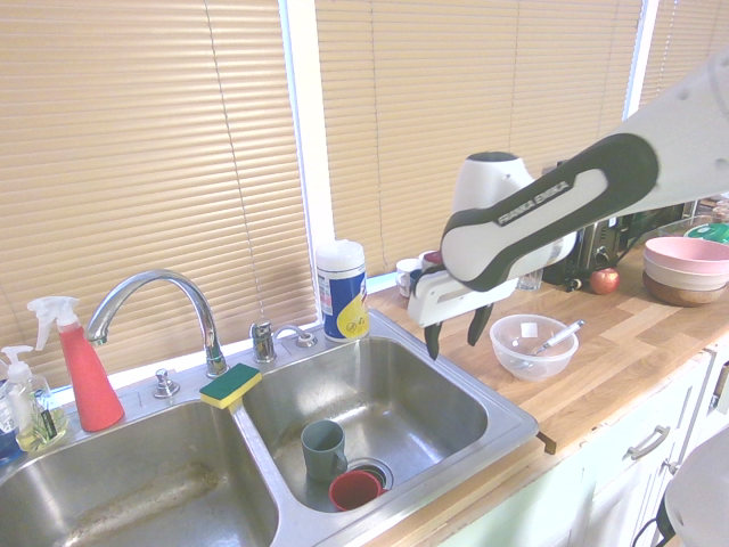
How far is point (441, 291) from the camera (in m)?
0.671
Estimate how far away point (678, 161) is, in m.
0.366
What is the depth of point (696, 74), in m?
0.366
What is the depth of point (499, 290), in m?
0.742
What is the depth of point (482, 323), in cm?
77.9
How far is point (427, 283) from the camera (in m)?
0.663
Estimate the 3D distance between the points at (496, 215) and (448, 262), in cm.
8.9
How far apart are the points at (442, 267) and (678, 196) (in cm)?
32.5
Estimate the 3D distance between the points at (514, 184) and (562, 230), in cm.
16.0
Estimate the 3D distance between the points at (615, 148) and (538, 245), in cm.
11.4
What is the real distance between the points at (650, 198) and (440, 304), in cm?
34.5
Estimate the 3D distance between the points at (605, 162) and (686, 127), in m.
0.061
